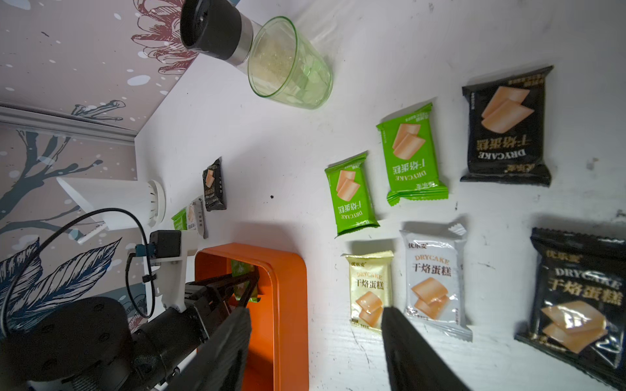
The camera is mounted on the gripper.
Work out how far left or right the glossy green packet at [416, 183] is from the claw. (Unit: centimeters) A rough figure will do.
9cm to the right to line up with the glossy green packet at [416, 183].
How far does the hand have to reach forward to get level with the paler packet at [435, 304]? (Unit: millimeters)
I'd say 69mm.
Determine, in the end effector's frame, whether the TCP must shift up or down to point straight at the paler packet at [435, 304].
For pointing at the paler packet at [435, 304], the required vertical shift in the gripper's frame is down.
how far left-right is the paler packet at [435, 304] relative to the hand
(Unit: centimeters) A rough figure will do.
It comes to 11cm to the right.
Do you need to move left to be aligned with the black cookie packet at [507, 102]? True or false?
false
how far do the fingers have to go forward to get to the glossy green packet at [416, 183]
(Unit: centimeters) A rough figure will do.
About 12cm.
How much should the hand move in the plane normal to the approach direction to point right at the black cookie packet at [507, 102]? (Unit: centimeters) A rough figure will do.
The in-plane displacement from the gripper axis to the black cookie packet at [507, 102] amounts to 14cm to the right and 7cm up.
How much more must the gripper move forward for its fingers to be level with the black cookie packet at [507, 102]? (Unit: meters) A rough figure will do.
Close to 0.11m.
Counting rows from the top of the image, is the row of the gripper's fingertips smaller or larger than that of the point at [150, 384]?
The row number is smaller for the gripper's fingertips.
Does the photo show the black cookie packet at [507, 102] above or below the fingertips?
The black cookie packet at [507, 102] appears above the fingertips in the photo.
